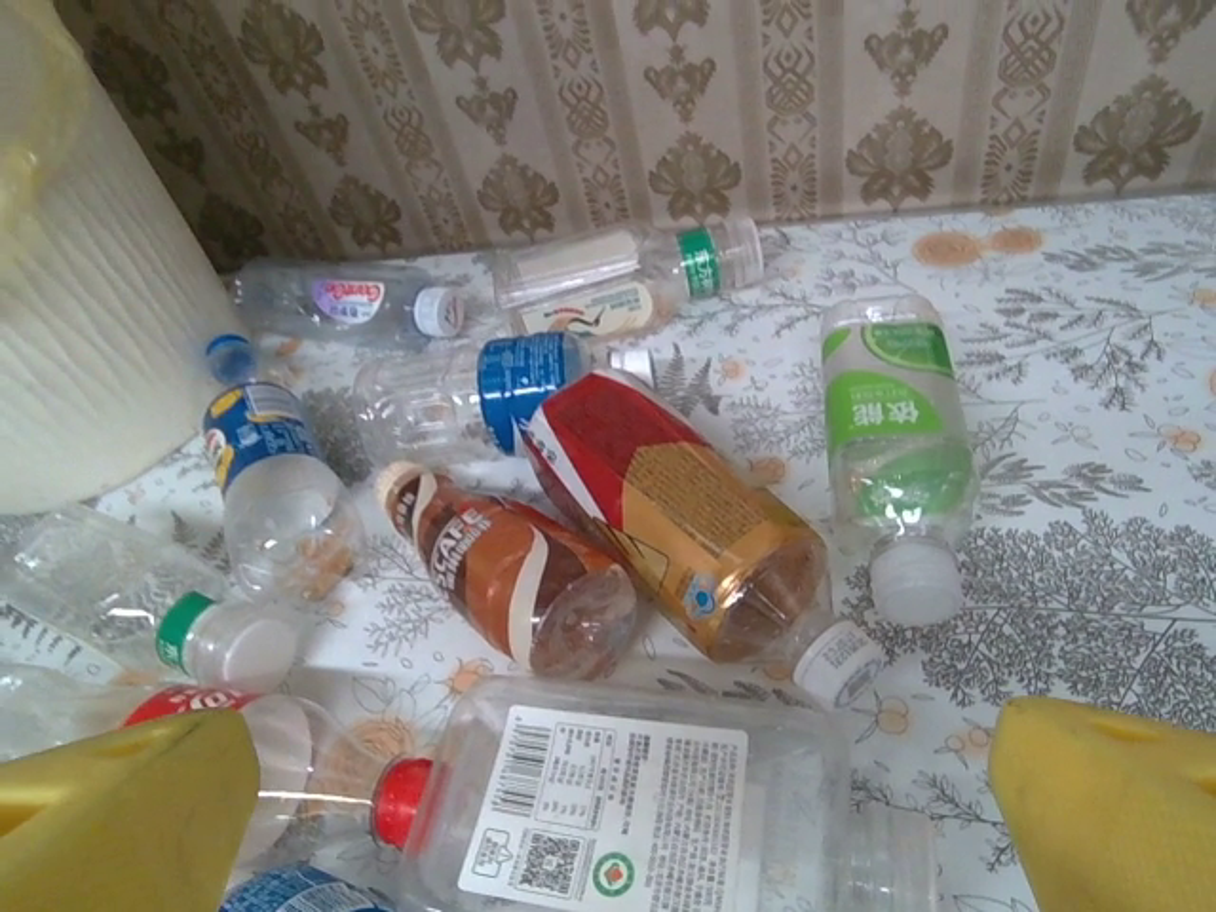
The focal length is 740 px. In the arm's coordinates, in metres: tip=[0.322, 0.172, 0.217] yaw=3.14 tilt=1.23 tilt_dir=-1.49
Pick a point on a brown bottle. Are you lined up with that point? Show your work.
Brown bottle: at (542, 593)
Where the gripper would land if lowered straight down: below the picture
Gap right in the picture ~ -0.059 m
Gap up in the picture ~ 0.120 m
Picture right, in the arm's axes = (cos(yaw), sin(yaw)) = (cos(3.14), sin(3.14)) = (-1.000, 0.002)
Picture up, in the arm's axes = (-sin(yaw), cos(yaw)) = (-0.002, -1.000)
Move = gap right * picture right + gap up * picture up = -0.059 * (-1.000, 0.002) + 0.120 * (-0.002, -1.000) = (0.059, -0.120) m
New position = tip + move = (0.322, 0.172) + (0.059, -0.120) = (0.381, 0.052) m
Distance to move = sqrt(0.059**2 + (-0.120)**2) = 0.134 m
Lined up (within 0.02 m)? 0.134 >= 0.02, so no
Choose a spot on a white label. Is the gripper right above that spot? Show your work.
White label: at (610, 812)
Where the gripper would land if lowered straight down: below the picture
Gap right in the picture ~ -0.037 m
Gap up in the picture ~ 0.044 m
Picture right, in the arm's axes = (cos(yaw), sin(yaw)) = (cos(3.14), sin(3.14)) = (-1.000, 0.002)
Picture up, in the arm's axes = (-sin(yaw), cos(yaw)) = (-0.002, -1.000)
Move = gap right * picture right + gap up * picture up = -0.037 * (-1.000, 0.002) + 0.044 * (-0.002, -1.000) = (0.037, -0.044) m
New position = tip + move = (0.322, 0.172) + (0.037, -0.044) = (0.359, 0.128) m
Distance to move = sqrt(0.037**2 + (-0.044)**2) = 0.057 m
Lined up (within 0.02 m)? 0.057 >= 0.02, so no
